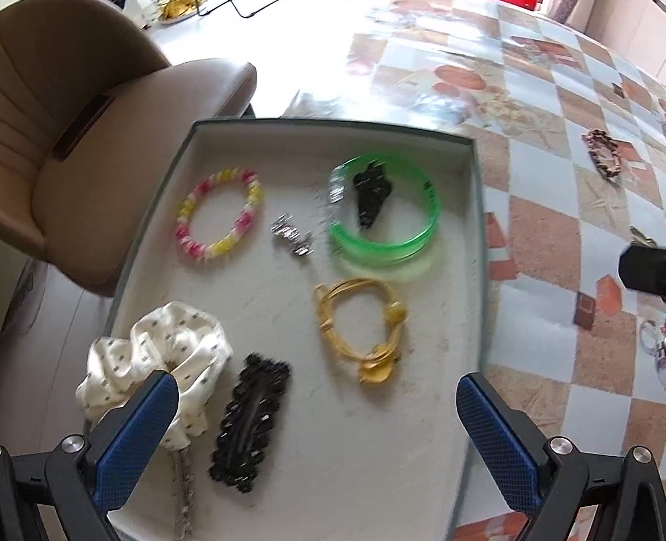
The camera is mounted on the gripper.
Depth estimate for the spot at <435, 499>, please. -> Looking through the camera, the spot at <435, 499> is about 14.8 centimetres away.
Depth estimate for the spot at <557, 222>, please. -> Looking through the camera, the spot at <557, 222> is about 21.1 centimetres away.
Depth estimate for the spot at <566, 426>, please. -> Looking through the camera, the spot at <566, 426> is about 15.7 centimetres away.
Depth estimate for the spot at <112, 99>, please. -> Looking through the camera, the spot at <112, 99> is about 50.7 centimetres away.
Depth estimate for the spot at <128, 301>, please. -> Looking through the camera, the spot at <128, 301> is about 18.0 centimetres away.
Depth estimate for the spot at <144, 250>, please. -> Looking through the camera, the spot at <144, 250> is about 19.2 centimetres away.
